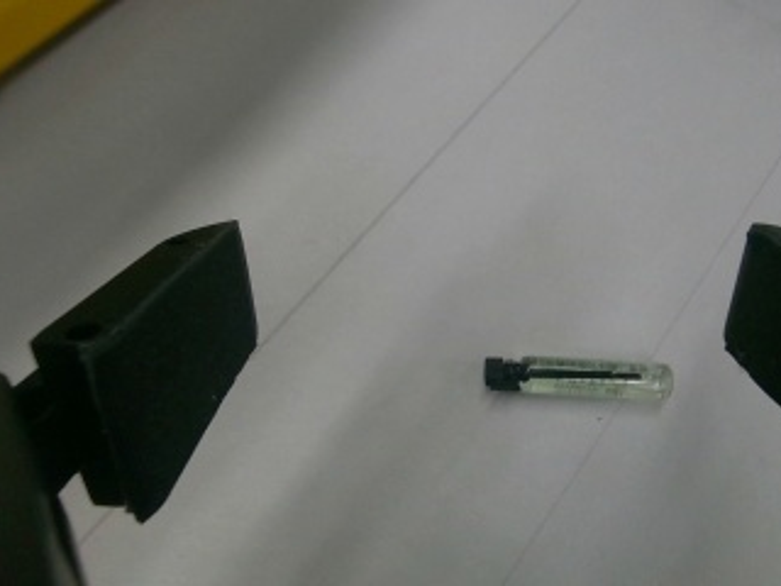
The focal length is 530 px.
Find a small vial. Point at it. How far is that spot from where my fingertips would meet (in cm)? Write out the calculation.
Where the fingertips would meet: at (479, 270), depth ~ 10.8 cm
Small vial: at (538, 374), depth ~ 14.8 cm
Ahead = object depth - fingertip depth = 14.8 - 10.8 = 4.0 cm
Right of the fingertips ~ 1.8 cm
Down from the fingertips ~ 2.7 cm
Straight-line distance = sqrt(ahead**2 + right**2 + down**2) = sqrt(4.0**2 + 1.8**2 + 2.7**2) = 5.2 cm
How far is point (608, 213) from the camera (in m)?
0.172
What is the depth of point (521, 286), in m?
0.163
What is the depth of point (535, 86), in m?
0.188
